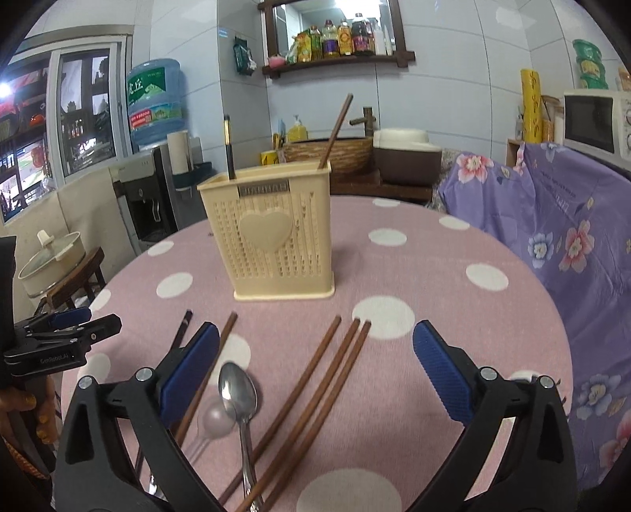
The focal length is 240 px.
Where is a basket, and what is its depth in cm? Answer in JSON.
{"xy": [270, 217], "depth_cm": 24.2}
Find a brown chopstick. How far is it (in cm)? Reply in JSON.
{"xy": [272, 431], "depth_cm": 15.1}
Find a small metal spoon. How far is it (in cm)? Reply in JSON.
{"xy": [237, 390], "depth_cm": 17.0}
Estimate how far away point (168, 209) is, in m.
0.83
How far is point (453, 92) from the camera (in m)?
0.83
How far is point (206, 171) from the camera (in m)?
0.89
